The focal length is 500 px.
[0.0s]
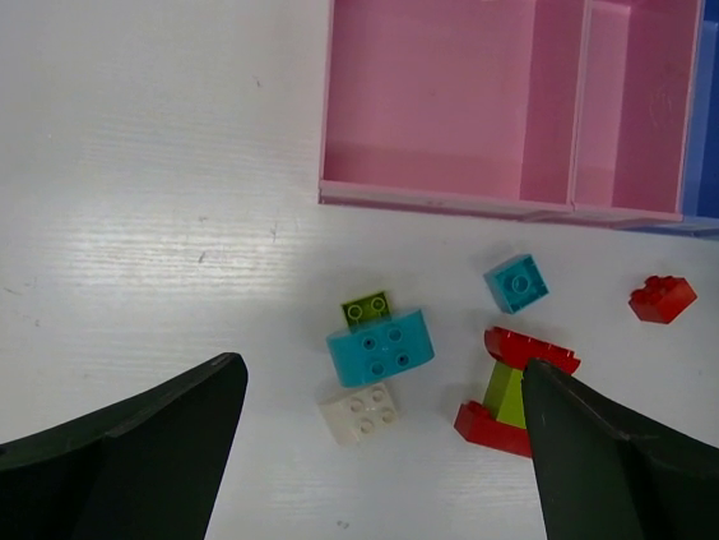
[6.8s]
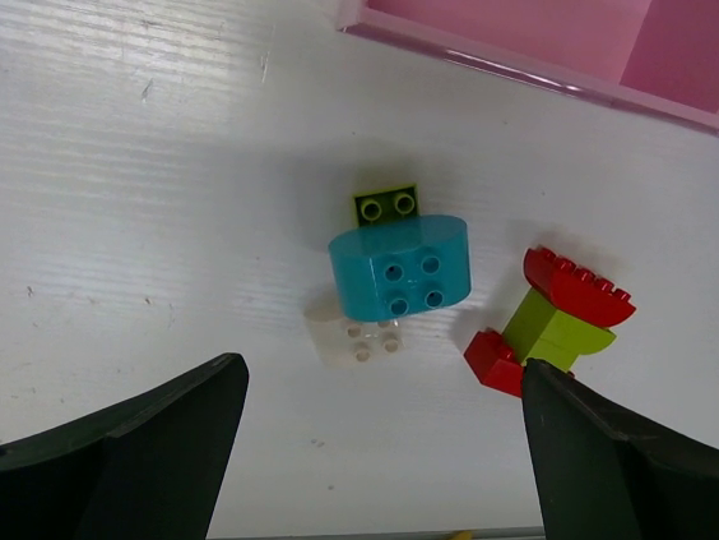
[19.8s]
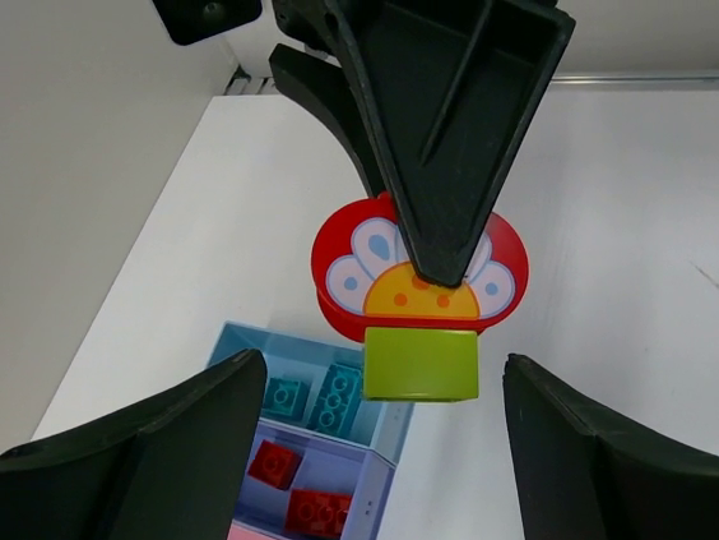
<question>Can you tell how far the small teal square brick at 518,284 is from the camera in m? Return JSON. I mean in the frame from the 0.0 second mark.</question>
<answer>{"result_m": 0.361}</answer>
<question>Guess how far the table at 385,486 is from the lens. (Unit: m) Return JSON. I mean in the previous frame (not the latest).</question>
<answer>{"result_m": 0.344}</answer>
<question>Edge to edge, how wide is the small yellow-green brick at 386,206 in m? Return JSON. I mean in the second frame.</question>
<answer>{"result_m": 0.015}</answer>
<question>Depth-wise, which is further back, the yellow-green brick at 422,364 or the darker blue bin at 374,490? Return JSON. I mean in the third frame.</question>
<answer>{"result": "darker blue bin"}</answer>
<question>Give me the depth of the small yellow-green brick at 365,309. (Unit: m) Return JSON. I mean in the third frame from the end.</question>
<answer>{"result_m": 0.337}</answer>
